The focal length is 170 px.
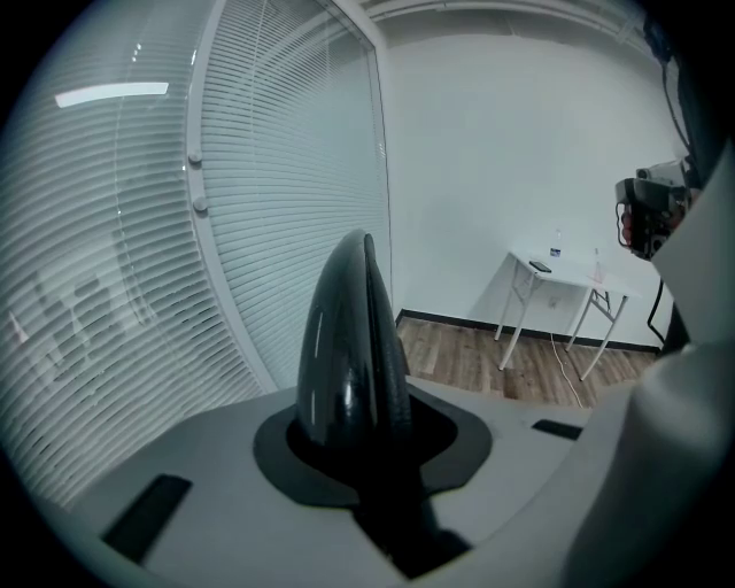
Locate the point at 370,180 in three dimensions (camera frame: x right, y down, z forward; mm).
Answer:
(3, -655, 898)

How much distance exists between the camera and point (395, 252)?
1348mm

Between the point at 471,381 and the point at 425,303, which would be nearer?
the point at 471,381

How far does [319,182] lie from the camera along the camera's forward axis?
57.8 cm

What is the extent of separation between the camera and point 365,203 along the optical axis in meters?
0.90

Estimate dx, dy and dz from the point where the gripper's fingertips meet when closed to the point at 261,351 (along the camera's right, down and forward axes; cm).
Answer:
(-33.8, 12.3, 35.5)

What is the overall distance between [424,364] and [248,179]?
4.612 feet

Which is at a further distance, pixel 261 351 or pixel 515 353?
pixel 515 353

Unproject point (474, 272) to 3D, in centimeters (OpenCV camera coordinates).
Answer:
(85.1, -17.5, 127.8)

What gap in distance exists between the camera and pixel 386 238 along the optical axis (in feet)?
3.96

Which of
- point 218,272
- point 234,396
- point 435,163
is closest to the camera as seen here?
point 218,272

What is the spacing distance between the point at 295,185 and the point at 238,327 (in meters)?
0.47

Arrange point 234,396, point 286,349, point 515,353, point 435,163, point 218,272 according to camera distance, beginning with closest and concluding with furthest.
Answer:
point 218,272
point 234,396
point 286,349
point 435,163
point 515,353

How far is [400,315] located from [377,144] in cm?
145.9

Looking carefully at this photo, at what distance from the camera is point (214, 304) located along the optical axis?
0.33 metres

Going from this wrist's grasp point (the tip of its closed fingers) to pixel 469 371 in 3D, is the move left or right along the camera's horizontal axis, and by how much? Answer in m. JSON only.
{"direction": "right", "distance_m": 0.714}

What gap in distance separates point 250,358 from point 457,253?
4.665 ft

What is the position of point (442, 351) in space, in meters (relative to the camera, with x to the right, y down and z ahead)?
(0.590, 0.469, 1.310)

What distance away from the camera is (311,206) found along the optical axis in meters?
0.57

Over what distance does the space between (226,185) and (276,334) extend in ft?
1.47

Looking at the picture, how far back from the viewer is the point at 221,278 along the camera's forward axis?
1.102 ft

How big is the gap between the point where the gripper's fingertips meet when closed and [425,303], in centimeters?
158.4

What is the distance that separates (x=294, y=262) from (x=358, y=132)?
79.4 centimetres

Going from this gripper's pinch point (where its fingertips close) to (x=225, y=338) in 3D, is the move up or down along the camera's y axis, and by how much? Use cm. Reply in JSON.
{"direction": "down", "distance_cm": 5.9}

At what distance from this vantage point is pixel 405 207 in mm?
1246

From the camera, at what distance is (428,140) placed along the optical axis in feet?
3.11

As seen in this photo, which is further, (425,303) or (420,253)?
(425,303)
